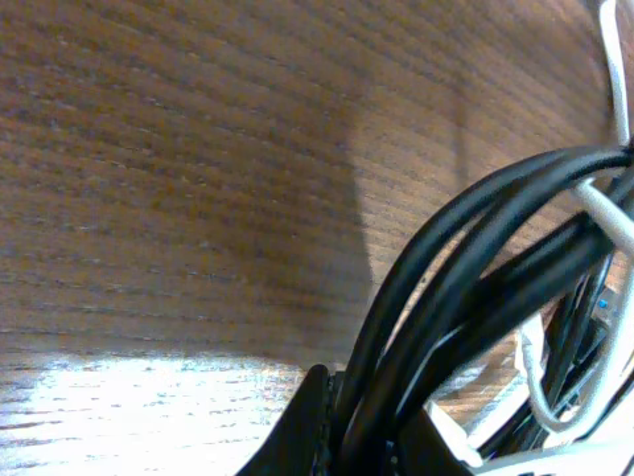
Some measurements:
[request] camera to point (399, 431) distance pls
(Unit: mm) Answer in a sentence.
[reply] The camera is separated from point (399, 431) by 65 mm.
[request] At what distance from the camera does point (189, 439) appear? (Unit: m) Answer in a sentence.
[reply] From the viewpoint of this photo, point (189, 439) is 0.097 m away.
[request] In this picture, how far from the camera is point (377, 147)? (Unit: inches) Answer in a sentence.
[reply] Point (377, 147) sits 3.4 in from the camera.
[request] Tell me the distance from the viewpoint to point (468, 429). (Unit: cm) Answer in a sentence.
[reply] Along the camera's viewing axis, point (468, 429) is 15.1 cm out.
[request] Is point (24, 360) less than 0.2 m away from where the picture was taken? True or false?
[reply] true
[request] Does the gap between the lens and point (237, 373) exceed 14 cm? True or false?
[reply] false
